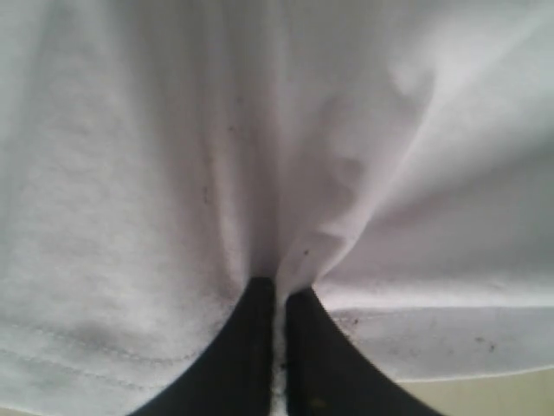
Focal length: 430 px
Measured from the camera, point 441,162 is 12 centimeters away.
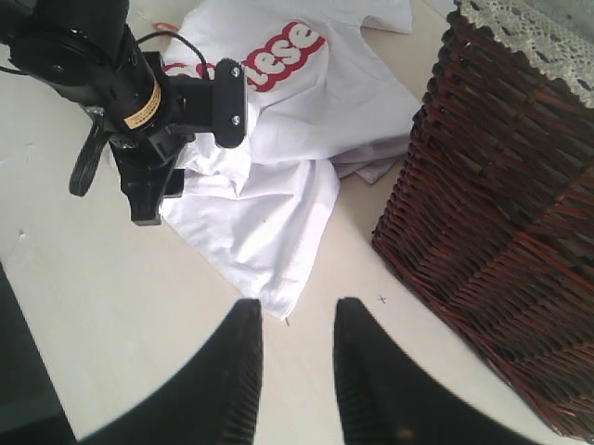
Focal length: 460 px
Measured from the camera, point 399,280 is 51 centimeters away.
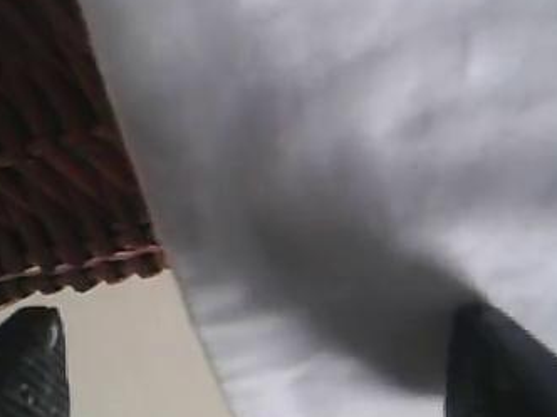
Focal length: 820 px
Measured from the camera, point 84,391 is 38 centimeters away.
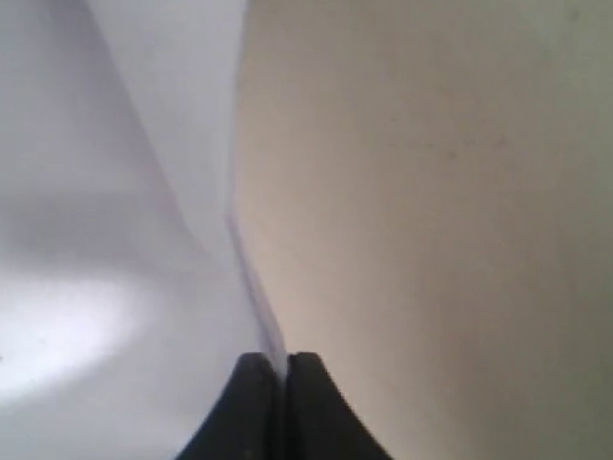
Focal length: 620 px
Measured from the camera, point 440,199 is 18 centimeters away.
